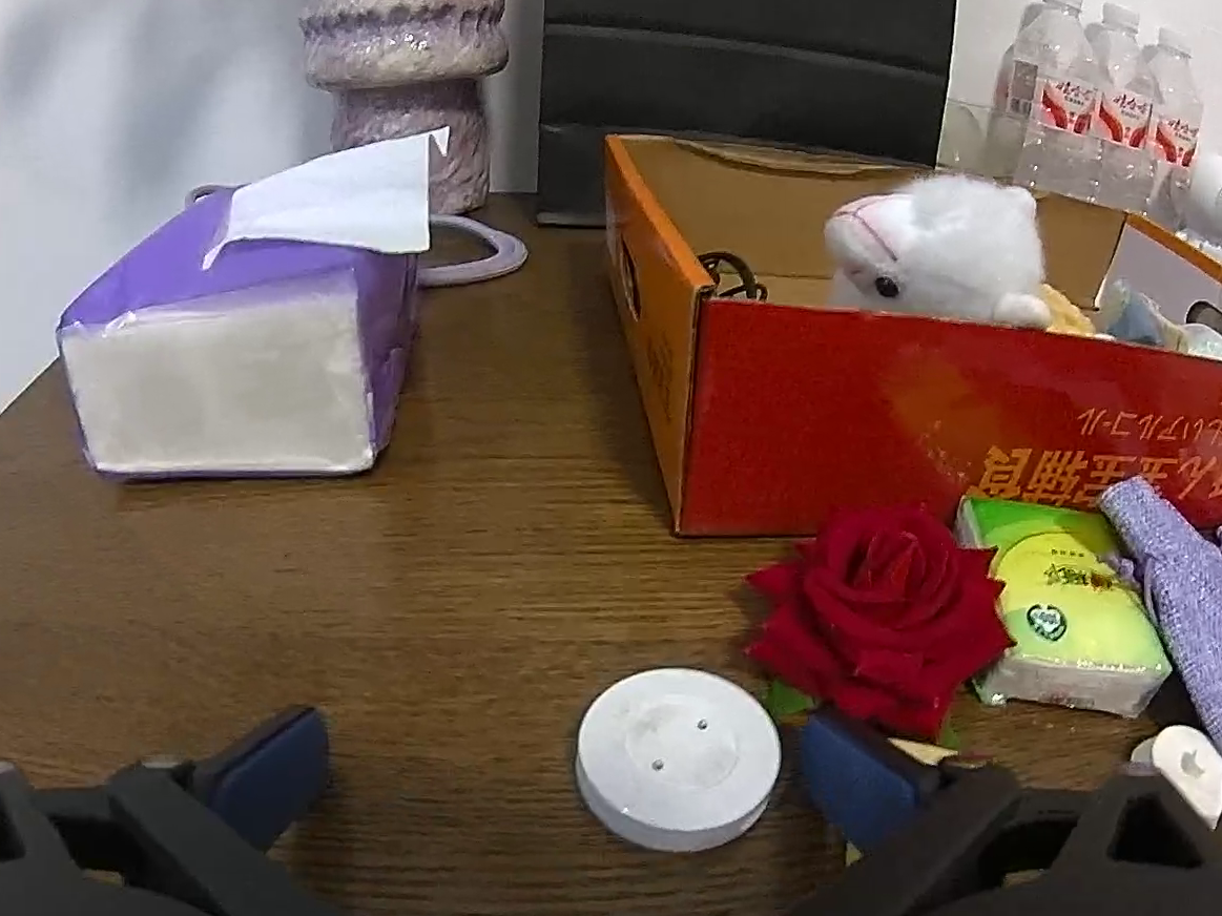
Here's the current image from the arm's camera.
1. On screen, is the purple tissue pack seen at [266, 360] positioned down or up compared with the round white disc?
Up
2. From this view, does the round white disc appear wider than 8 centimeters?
Nope
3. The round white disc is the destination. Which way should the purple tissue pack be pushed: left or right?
Right
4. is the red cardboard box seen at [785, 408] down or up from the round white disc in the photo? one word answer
Up
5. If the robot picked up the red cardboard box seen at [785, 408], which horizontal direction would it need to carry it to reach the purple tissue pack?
Left
